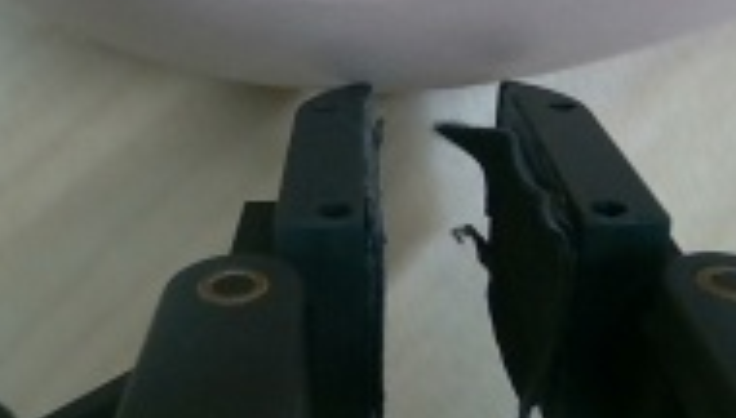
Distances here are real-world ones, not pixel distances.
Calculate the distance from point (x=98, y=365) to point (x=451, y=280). 5.2 centimetres
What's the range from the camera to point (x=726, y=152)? 13.3 centimetres
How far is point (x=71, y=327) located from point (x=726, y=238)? 10.1 centimetres
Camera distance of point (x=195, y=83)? 11.5 centimetres
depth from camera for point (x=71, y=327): 11.6 centimetres
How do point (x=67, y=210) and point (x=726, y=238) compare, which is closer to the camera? Point (x=67, y=210)
